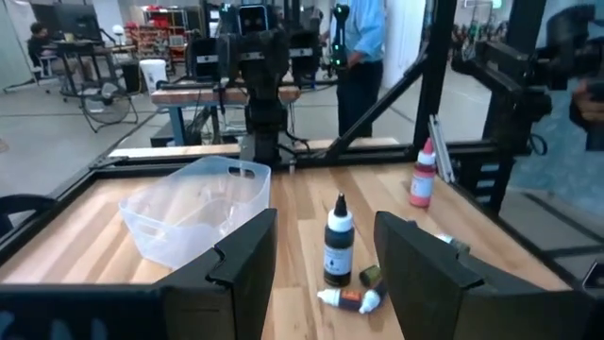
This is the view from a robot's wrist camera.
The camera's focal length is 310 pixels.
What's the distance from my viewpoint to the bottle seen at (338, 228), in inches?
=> 13.5 in
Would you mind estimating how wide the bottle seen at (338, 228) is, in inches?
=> 1.3 in
